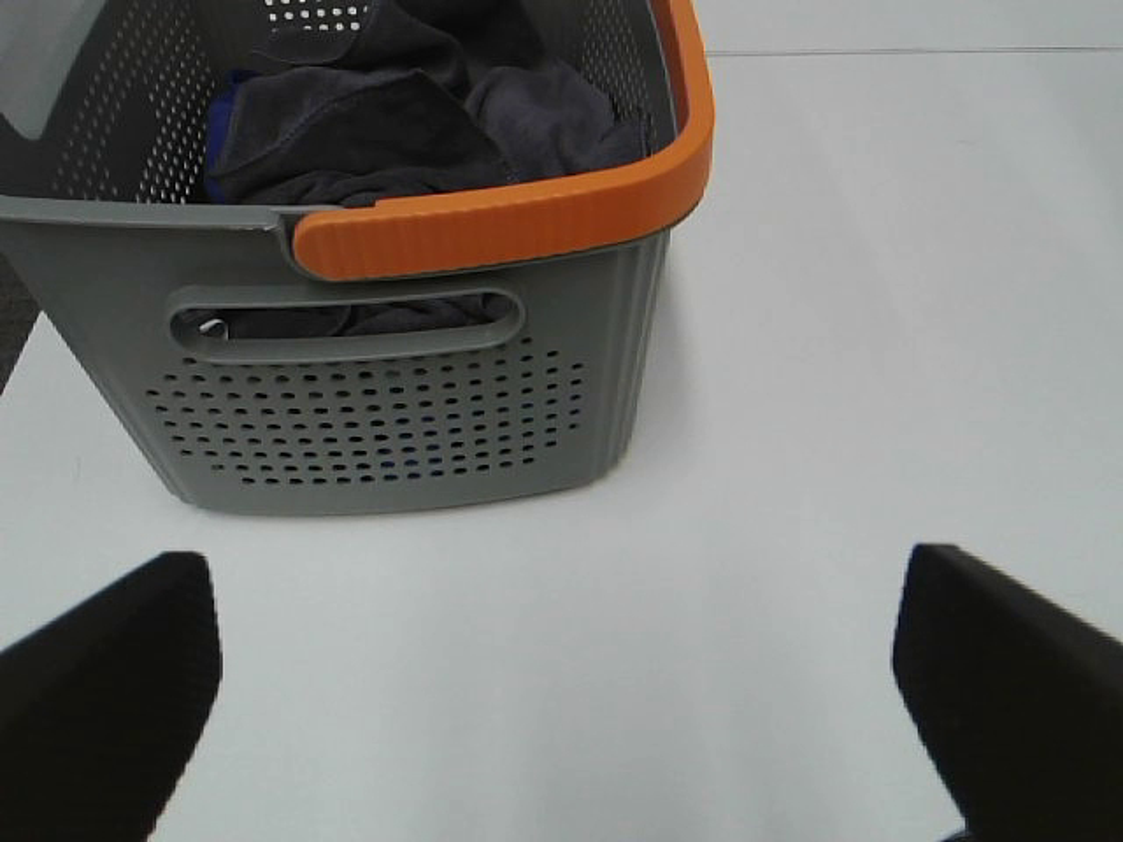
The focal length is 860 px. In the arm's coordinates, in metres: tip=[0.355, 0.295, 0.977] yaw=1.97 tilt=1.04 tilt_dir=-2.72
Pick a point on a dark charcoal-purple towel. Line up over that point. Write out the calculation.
Dark charcoal-purple towel: at (413, 128)
Going straight down, the gripper lands: below the picture
Gap right in the picture ≈ -0.070 m
Gap up in the picture ≈ 0.304 m
Picture right, in the arm's axes = (cos(yaw), sin(yaw)) = (cos(1.97), sin(1.97)) = (-0.389, 0.921)
Picture up, in the arm's axes = (-sin(yaw), cos(yaw)) = (-0.921, -0.389)
Move = gap right × picture right + gap up × picture up = -0.070 × (-0.389, 0.921) + 0.304 × (-0.921, -0.389) = (-0.253, -0.183) m
Target = tip + move = (0.355, 0.295) + (-0.253, -0.183) = (0.102, 0.112) m
Length of the move = √((-0.253)² + (-0.183)²) = 0.312 m
Already lined up (within 0.02 m)? 0.312 ≥ 0.02, so no
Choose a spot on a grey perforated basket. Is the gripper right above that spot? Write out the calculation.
Grey perforated basket: at (388, 413)
Going straight down, the gripper lands: below the picture
Gap right in the picture ≈ -0.067 m
Gap up in the picture ≈ 0.153 m
Picture right, in the arm's axes = (cos(yaw), sin(yaw)) = (cos(1.97), sin(1.97)) = (-0.389, 0.921)
Picture up, in the arm's axes = (-sin(yaw), cos(yaw)) = (-0.921, -0.389)
Move = gap right × picture right + gap up × picture up = -0.067 × (-0.389, 0.921) + 0.153 × (-0.921, -0.389) = (-0.115, -0.121) m
Target = tip + move = (0.355, 0.295) + (-0.115, -0.121) = (0.240, 0.174) m
Length of the move = √((-0.115)² + (-0.121)²) = 0.167 m
Lined up (within 0.02 m)? 0.167 ≥ 0.02, so no
